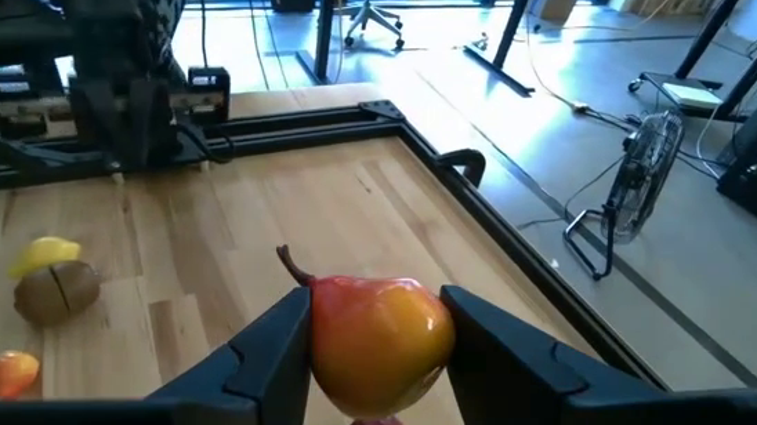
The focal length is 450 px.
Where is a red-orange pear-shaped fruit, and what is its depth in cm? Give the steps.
Location: (372, 338)
Opposite edges: (311, 338), (439, 300)
Size in pixels = √((439 − 311)² + (338 − 300)²) = 134 px
True size ≈ 2.8 cm
Distance = focal length × true size / size in pixels = 450 × 2.8 / 134 = 9.4 cm
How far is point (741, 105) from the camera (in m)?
2.945
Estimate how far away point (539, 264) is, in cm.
52.7
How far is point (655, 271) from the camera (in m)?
1.884
